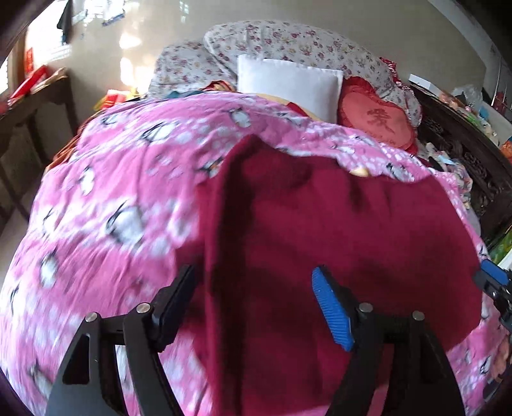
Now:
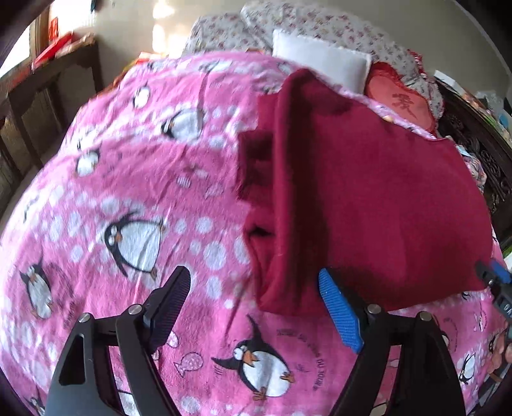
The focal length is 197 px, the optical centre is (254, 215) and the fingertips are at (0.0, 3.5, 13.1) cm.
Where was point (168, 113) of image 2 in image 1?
[110, 209]
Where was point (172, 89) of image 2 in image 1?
[113, 174]
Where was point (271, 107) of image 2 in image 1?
[209, 203]
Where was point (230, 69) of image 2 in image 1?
[172, 137]
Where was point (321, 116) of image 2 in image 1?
[270, 200]
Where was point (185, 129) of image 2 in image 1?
[128, 230]
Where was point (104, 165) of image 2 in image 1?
[63, 278]
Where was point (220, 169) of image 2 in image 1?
[166, 281]
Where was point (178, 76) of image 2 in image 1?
[120, 151]
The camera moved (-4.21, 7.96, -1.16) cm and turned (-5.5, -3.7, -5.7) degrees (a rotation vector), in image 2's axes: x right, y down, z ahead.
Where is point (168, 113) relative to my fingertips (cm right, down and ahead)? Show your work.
Same point in image 1: (110, 209)
Lens distortion: too large to triangulate
Depth ≈ 19.0 cm
Right of the camera ≈ -9.9 cm
Down from the camera ≈ -11.7 cm
From the fingertips = (right, down, depth) - fingertips = (-9.9, -11.7, 19.0) - (0.0, 3.5, 13.1) = (-9.9, -15.2, 5.9) cm
If I closed now, would that point be between the fingertips? no
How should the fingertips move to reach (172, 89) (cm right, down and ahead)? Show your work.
Same point in image 1: (113, 174)
Lens distortion: too large to triangulate
Depth ≈ 19.7 cm
Right of the camera ≈ -10.4 cm
Down from the camera ≈ -15.9 cm
From the fingertips = (right, down, depth) - fingertips = (-10.4, -15.9, 19.7) - (0.0, 3.5, 13.1) = (-10.4, -19.4, 6.6) cm
If I closed now, would that point be between the fingertips? no
